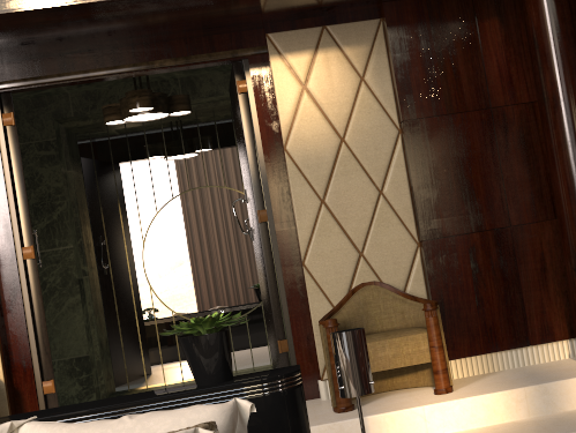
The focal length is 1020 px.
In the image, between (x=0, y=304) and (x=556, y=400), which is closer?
(x=556, y=400)

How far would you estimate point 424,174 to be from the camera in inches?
200

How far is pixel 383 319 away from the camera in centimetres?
500

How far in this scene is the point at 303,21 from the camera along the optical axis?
5.25 m

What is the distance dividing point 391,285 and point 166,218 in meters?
2.38

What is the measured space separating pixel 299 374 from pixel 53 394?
2620 mm

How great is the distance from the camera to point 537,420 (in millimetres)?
4293

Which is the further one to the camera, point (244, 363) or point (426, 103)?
point (244, 363)

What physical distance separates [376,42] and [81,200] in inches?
107

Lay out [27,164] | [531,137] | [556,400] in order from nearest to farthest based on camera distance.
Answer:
[556,400] → [531,137] → [27,164]

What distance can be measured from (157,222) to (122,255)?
32 cm

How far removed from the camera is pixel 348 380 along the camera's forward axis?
2.79 m

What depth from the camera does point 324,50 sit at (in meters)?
5.21

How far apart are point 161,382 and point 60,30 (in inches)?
116

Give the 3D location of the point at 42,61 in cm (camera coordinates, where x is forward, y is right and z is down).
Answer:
(533, -123, -78)

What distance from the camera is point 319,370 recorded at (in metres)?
5.16

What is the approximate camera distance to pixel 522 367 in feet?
16.5

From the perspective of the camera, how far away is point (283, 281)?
5.30m

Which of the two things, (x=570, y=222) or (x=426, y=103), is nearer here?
(x=570, y=222)

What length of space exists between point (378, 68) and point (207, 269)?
239 centimetres

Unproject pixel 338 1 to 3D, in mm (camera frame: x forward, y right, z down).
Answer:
(5010, 249, -1050)

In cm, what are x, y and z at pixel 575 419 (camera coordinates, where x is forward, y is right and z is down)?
(416, 119, 85)

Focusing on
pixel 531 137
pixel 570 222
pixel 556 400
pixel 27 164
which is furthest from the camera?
pixel 27 164
